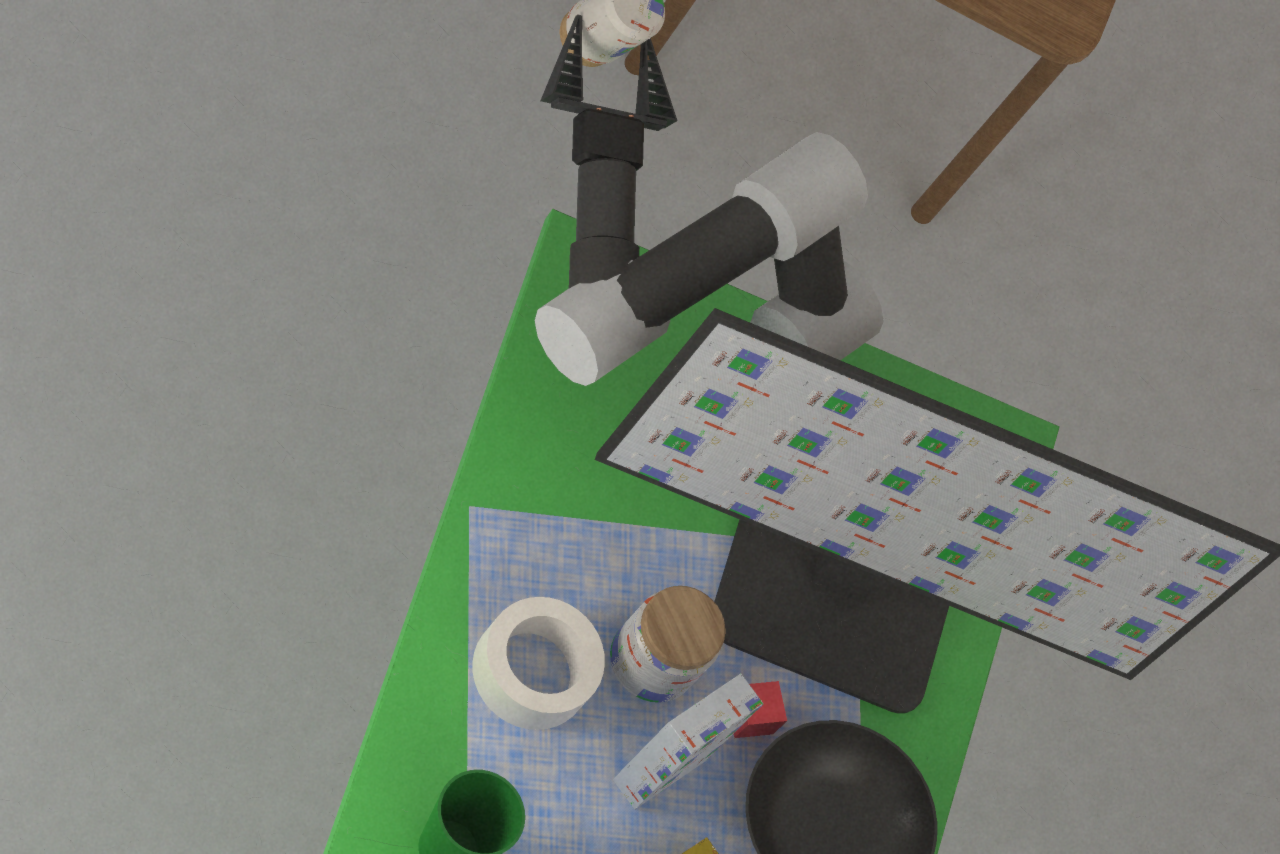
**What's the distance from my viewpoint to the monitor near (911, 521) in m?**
roughly 4.55 m

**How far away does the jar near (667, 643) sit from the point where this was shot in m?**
roughly 4.56 m

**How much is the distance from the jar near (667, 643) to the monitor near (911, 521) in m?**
roughly 0.25 m

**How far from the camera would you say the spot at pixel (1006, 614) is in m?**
roughly 4.66 m

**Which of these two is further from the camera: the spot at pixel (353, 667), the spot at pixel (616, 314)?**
the spot at pixel (353, 667)

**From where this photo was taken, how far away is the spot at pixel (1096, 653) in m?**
roughly 4.68 m

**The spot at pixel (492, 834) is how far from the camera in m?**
roughly 4.51 m

